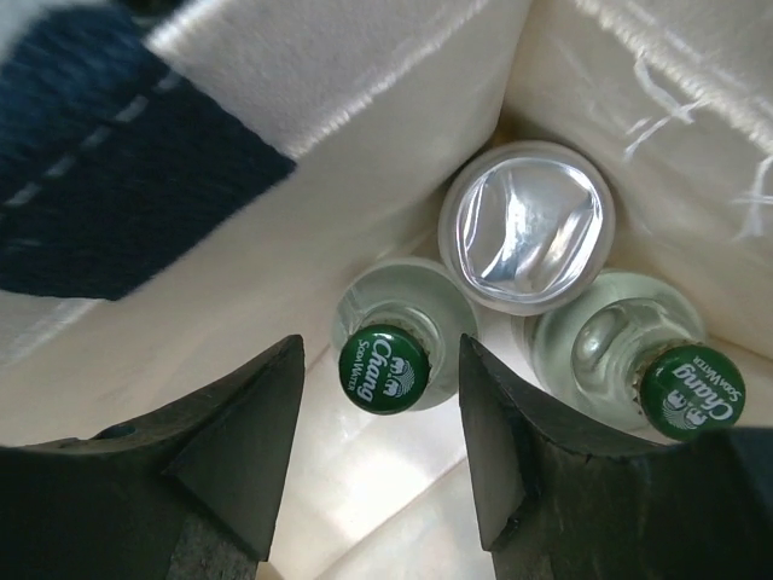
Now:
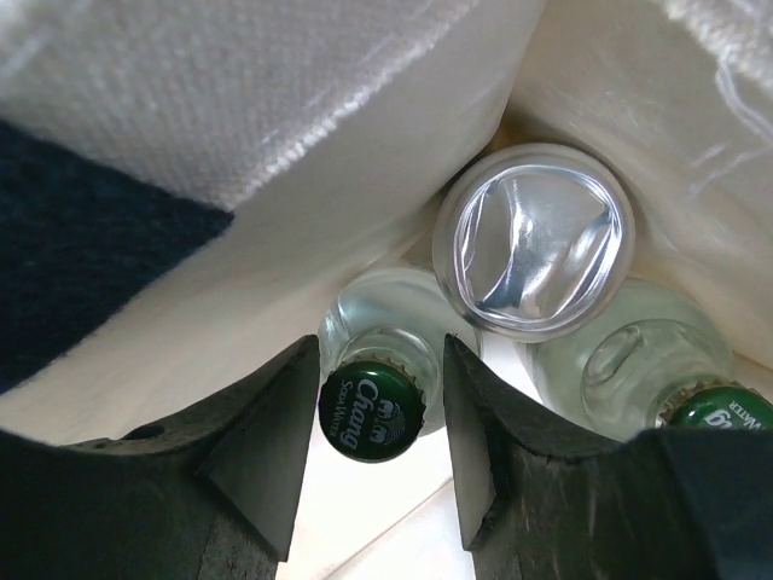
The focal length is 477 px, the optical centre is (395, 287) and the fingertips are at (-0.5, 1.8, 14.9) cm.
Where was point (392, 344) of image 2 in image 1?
[403, 314]
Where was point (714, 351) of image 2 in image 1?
[689, 325]
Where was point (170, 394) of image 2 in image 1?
[194, 372]
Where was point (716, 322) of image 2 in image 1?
[692, 302]
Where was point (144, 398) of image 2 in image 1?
[174, 371]
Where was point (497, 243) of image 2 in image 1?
[494, 225]
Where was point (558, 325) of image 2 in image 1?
[548, 298]
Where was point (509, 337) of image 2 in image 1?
[505, 310]
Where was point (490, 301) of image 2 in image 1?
[489, 276]
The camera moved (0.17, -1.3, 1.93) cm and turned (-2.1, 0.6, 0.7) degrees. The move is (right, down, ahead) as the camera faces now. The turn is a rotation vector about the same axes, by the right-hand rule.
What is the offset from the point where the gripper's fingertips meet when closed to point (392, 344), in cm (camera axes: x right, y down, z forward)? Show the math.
In image 1: (403, 314)
Lens distortion: small
Without the rotation = (403, 314) rotated by (2.1, -0.6, -0.7) degrees = (398, 296)
Parallax in y = 296 − 344 = -48 px
Pixels from centre = 296 − 287 = 9 px
Depth = (focal length × move down − pixels from centre × move ahead) ÷ parallax = (477 × (-1.3) − 9 × 1.93) ÷ (-48) = (-620.1 − 17.37) ÷ (-48) = -637.47 ÷ (-48) = 13.3 cm
Right of the camera = (x − centre x) × depth ÷ focal length = (392 − 395) × 13.3 ÷ 477 = -0.1 cm
Down from the camera = (y − centre y) × depth ÷ focal length = (344 − 287) × 13.3 ÷ 477 = 1.6 cm
From the fingertips = (right, down, depth) − fingertips = (-0.1, 1.6, 13.3) − (-0.5, 1.8, 14.9) = (0.4, -0.2, -1.6) cm
Between the fingers? maybe
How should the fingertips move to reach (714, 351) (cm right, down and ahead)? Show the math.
In image 1: (689, 325)
Lens distortion: small
Without the rotation = (689, 325) rotated by (2.1, -0.6, -0.7) degrees = (682, 304)
Parallax in y = 304 − 351 = -47 px
Pixels from centre = 304 − 287 = 17 px
Depth = (focal length × move down − pixels from centre × move ahead) ÷ parallax = (477 × (-1.3) − 17 × 1.93) ÷ (-47) = (-620.1 − 32.81) ÷ (-47) = -652.91 ÷ (-47) = 13.9 cm
Right of the camera = (x − centre x) × depth ÷ focal length = (714 − 395) × 13.9 ÷ 477 = 9.3 cm
Down from the camera = (y − centre y) × depth ÷ focal length = (351 − 287) × 13.9 ÷ 477 = 1.9 cm
From the fingertips = (right, down, depth) − fingertips = (9.3, 1.9, 13.9) − (-0.5, 1.8, 14.9) = (9.8, 0.1, -1.0) cm
Between the fingers? no
